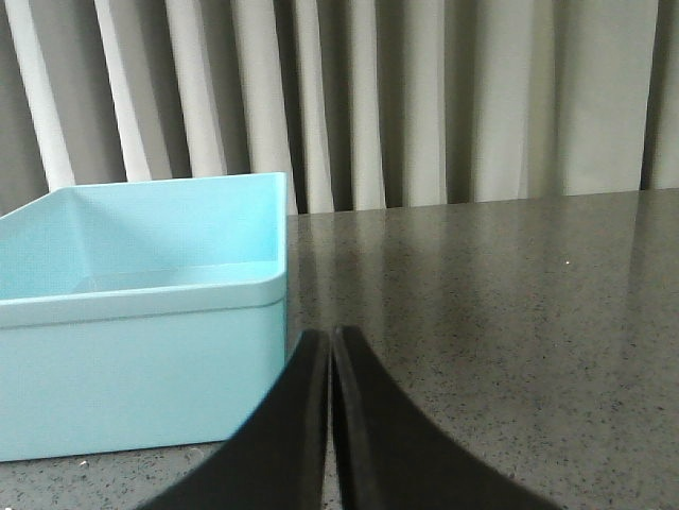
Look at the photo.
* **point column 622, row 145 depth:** 75.0 cm.
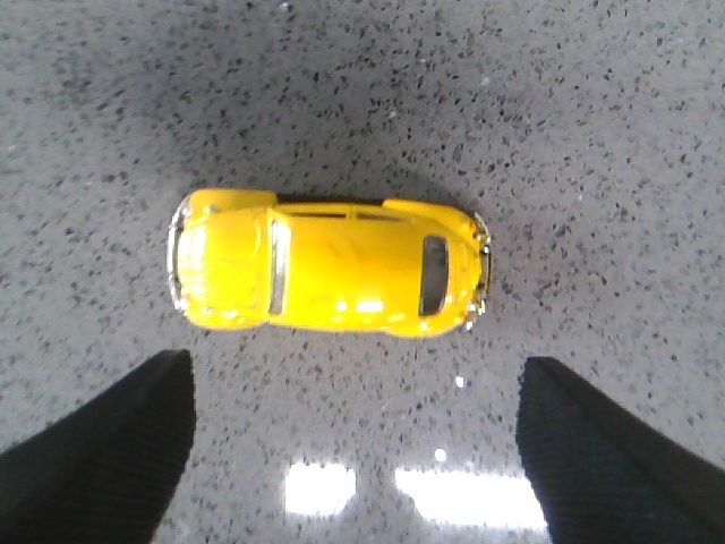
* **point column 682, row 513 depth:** 6.8 cm.
